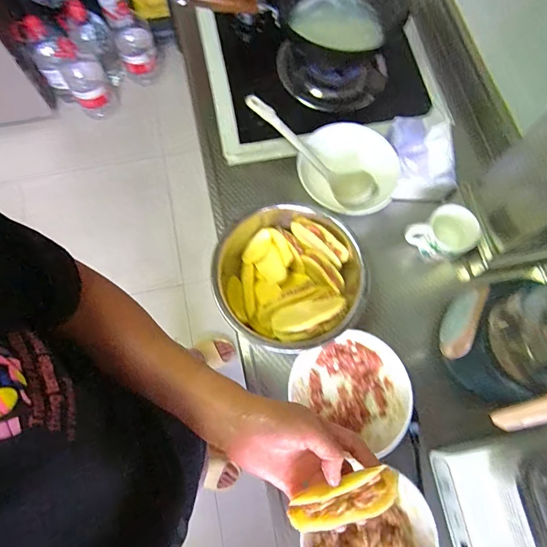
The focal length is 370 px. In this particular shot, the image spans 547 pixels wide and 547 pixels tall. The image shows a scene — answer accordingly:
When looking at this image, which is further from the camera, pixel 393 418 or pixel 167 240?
pixel 167 240

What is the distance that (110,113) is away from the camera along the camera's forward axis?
176.3cm

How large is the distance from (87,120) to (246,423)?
1.83 m

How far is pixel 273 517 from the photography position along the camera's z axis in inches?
22.14

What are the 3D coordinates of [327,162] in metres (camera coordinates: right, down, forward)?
(0.107, -0.219, 0.731)

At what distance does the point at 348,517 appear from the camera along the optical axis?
1.066 feet

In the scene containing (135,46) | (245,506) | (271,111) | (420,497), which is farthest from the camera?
(135,46)

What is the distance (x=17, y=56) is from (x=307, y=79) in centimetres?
134.9

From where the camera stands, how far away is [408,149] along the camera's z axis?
66.2 cm

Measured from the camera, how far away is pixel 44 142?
5.747 feet

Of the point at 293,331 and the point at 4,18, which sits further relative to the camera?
the point at 4,18

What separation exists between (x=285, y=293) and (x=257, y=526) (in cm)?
104.2

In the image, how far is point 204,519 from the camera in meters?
1.32

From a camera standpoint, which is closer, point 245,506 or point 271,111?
point 271,111

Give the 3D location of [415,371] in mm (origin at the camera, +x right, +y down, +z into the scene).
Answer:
(239, 165, 628)

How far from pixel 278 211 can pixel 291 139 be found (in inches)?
5.78

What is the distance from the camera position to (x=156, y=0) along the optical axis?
1541mm

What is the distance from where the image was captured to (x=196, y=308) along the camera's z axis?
142.7 cm

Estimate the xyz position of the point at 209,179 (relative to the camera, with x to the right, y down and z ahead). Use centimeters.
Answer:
(-12.3, -18.2, 71.5)

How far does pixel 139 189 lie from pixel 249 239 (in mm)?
1256

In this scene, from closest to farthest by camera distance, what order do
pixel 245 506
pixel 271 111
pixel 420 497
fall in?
pixel 420 497 < pixel 271 111 < pixel 245 506

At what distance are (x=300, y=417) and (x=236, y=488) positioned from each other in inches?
47.94

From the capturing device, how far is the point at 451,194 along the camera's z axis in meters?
0.68
